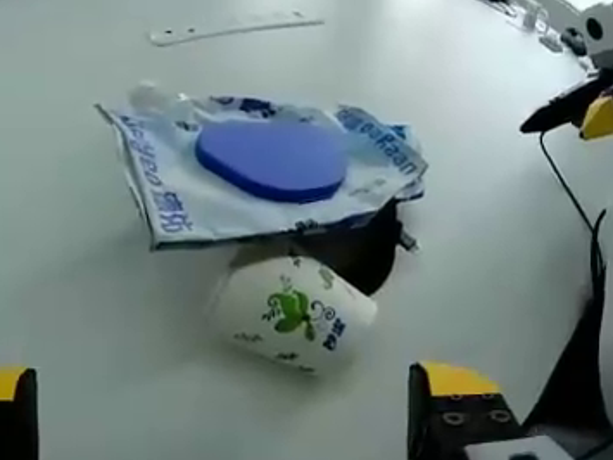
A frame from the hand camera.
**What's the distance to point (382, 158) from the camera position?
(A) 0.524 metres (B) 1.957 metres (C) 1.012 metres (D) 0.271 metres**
(D) 0.271 metres

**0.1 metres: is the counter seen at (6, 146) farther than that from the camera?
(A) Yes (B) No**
(A) Yes

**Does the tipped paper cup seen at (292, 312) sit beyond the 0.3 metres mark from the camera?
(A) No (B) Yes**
(A) No

